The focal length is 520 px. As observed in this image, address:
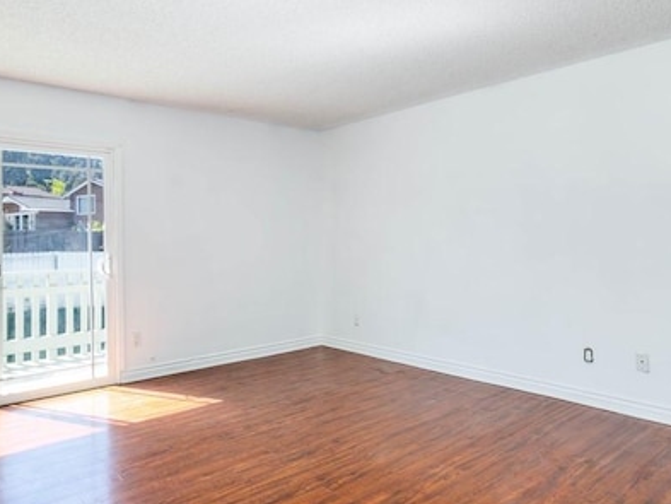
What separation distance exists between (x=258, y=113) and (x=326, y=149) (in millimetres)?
1096

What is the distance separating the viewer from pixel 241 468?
9.45ft

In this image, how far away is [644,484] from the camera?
2.65 metres

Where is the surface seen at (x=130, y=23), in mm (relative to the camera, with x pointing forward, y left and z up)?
(2834, 1154, 1291)

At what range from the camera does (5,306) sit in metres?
4.00

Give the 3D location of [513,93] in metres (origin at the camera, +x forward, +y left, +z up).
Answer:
(4.12, -1.44, 1.29)

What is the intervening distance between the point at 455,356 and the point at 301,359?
1551mm

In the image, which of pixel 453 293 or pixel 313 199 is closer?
pixel 453 293

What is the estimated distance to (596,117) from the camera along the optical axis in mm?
3655

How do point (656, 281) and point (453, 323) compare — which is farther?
point (453, 323)

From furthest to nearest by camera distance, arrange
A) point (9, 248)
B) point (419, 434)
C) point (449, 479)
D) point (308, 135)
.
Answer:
point (308, 135) > point (9, 248) > point (419, 434) > point (449, 479)

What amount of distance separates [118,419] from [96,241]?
1.56 meters

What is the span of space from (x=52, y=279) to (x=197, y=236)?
127 centimetres

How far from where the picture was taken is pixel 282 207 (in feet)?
18.5

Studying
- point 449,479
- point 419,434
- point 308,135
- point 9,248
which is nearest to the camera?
point 449,479

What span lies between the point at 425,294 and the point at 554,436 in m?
1.86

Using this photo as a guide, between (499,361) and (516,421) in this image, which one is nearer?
(516,421)

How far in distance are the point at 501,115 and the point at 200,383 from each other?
3380 mm

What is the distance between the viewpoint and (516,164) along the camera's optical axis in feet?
13.6

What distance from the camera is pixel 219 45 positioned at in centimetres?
320

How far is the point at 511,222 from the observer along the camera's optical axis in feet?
13.8

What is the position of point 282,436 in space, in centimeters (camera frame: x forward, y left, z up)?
(332, 33, -114)

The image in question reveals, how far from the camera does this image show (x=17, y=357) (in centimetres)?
408
